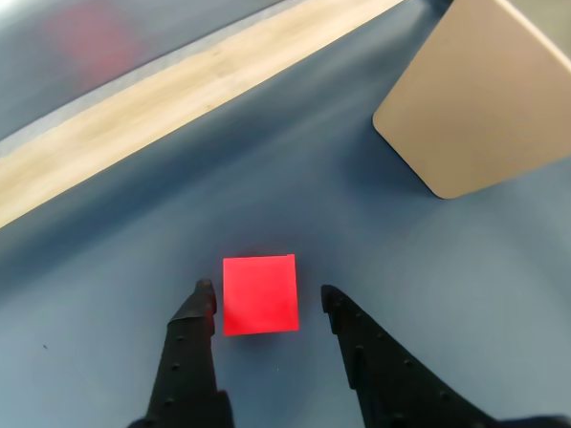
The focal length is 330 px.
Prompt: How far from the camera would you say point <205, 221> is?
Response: 17.9 centimetres

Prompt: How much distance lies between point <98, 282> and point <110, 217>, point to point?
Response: 3.4 centimetres

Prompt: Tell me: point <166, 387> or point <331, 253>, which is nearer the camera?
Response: point <166, 387>

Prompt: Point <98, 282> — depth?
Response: 16.4 centimetres

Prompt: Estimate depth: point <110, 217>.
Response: 17.4 centimetres

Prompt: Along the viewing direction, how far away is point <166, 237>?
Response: 17.5 centimetres

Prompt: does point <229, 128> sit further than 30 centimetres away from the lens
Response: no

